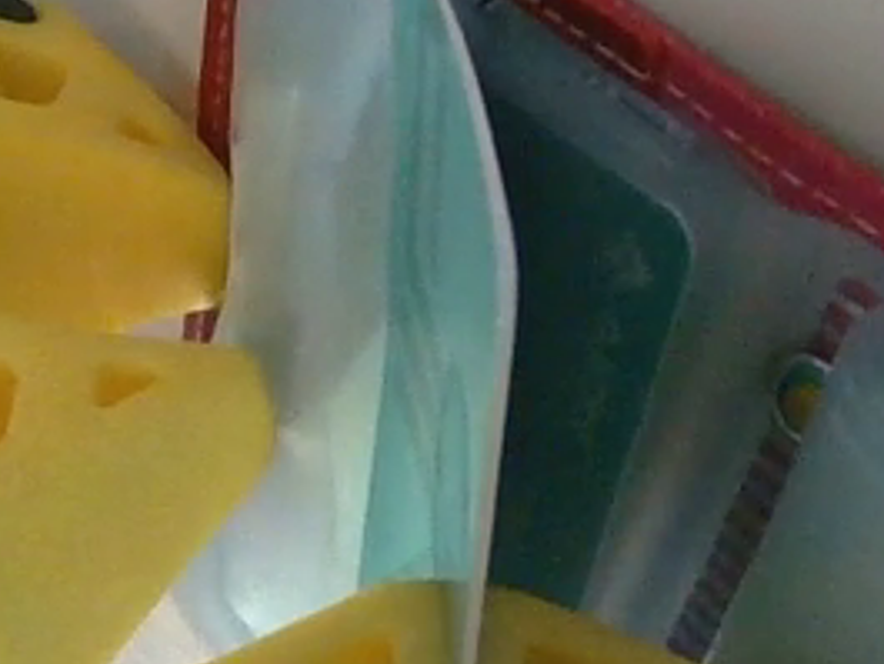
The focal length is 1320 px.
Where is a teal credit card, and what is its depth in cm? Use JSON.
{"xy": [605, 251], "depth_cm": 10.1}
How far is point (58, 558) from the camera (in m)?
0.11
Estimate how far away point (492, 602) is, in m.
0.09
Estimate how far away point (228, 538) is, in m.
0.15
